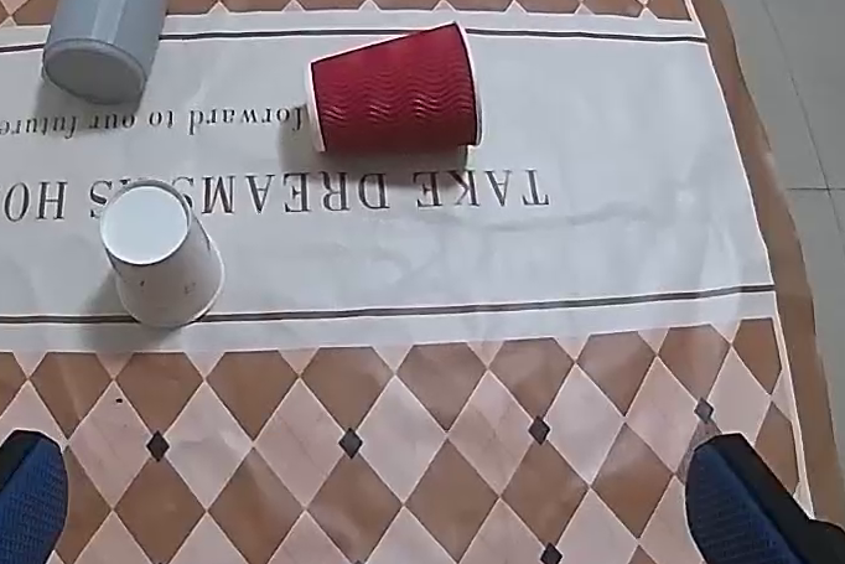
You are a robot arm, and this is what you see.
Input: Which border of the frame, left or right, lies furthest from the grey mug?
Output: Right.
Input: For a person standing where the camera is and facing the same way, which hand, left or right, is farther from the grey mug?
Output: Right.
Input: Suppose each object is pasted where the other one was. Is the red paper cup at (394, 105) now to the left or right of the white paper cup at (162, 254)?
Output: Left.
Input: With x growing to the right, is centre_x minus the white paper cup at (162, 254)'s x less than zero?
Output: No.
